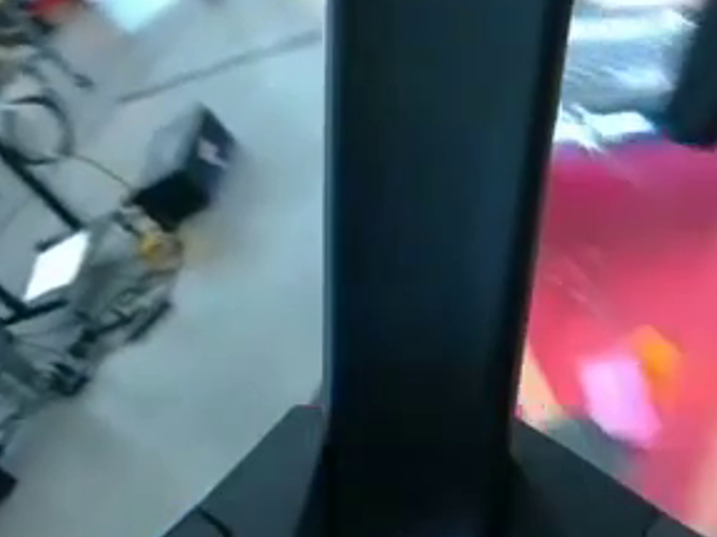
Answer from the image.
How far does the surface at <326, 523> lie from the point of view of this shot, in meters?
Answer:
0.087 m
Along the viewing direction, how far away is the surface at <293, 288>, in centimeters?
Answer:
247.6 cm
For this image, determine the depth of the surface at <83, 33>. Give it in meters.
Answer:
5.490 m
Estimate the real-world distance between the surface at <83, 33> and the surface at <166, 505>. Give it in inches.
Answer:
168.7 in
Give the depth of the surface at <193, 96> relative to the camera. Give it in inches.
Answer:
170.1 in
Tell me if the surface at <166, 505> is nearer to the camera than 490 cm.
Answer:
Yep
